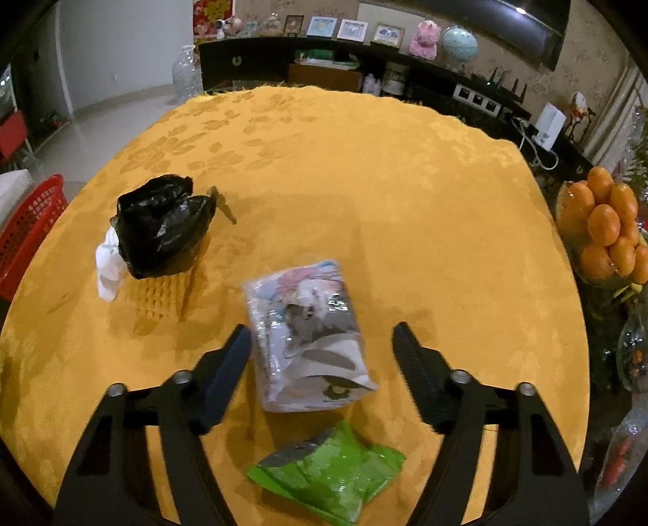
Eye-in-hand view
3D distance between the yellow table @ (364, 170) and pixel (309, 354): 8 in
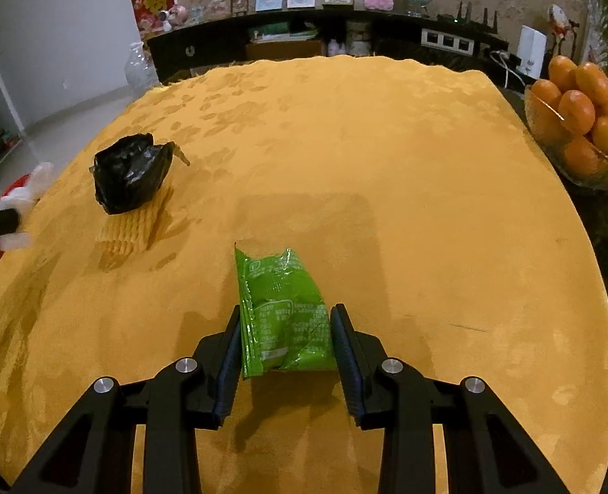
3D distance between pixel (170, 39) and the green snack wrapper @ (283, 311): 58 in
